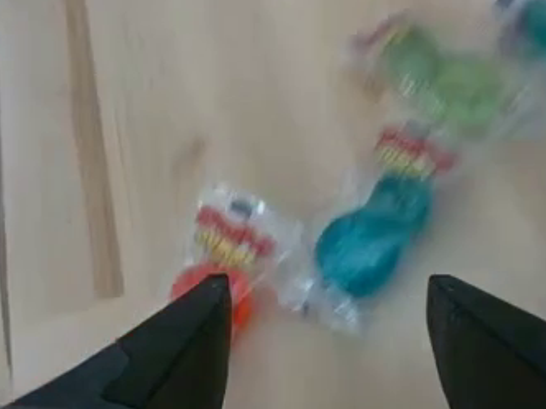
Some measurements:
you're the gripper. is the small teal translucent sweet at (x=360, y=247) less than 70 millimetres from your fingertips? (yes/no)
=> yes
